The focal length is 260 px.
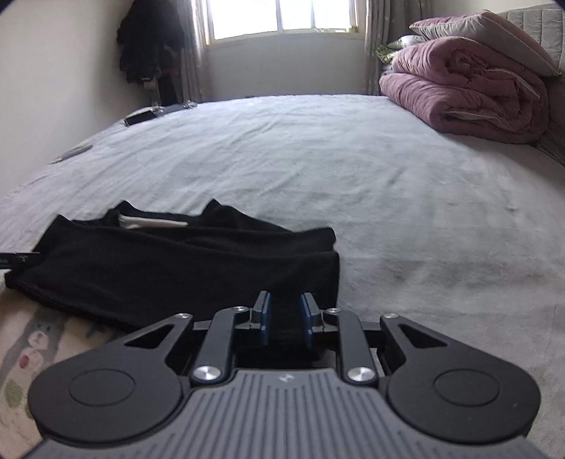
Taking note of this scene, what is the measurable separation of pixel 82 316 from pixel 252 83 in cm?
241.5

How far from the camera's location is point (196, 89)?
6.765 feet

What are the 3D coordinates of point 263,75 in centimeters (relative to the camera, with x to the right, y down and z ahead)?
(-18.0, -143.5, 204.7)

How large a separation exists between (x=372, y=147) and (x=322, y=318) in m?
0.461

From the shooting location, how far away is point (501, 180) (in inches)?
13.74

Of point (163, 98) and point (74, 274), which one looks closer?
point (74, 274)

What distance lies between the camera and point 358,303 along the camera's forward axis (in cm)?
19.0

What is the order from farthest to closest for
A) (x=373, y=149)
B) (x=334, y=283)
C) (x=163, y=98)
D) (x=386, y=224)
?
(x=163, y=98)
(x=373, y=149)
(x=386, y=224)
(x=334, y=283)

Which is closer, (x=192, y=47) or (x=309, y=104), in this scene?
(x=309, y=104)

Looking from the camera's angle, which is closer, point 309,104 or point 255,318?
point 255,318

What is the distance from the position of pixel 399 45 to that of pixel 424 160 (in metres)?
1.614

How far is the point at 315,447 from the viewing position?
3.5 cm

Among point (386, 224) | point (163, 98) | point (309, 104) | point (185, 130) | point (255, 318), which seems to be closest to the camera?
point (255, 318)

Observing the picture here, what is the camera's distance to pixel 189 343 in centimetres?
7.6

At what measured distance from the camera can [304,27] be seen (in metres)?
1.863

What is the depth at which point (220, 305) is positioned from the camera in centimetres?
17.9

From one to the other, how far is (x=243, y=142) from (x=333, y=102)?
2.009 feet

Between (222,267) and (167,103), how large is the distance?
8.394 feet

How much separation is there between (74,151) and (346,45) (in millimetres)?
2141

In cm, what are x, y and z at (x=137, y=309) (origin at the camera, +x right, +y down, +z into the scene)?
(-11.5, 5.8, 17.7)

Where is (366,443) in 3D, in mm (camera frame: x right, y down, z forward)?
(15, 37, 34)

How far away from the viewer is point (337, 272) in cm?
20.3

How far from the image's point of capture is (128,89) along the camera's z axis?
1848 mm
